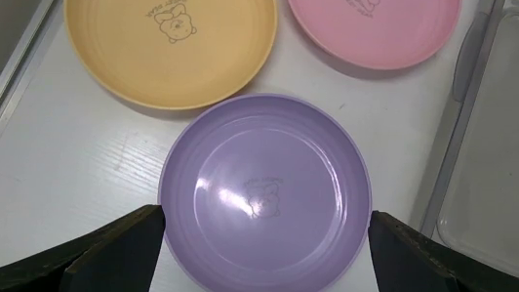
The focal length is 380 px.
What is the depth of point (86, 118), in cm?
36.2
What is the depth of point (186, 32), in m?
0.386
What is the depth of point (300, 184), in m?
0.380
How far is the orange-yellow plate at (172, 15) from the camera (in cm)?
35.5
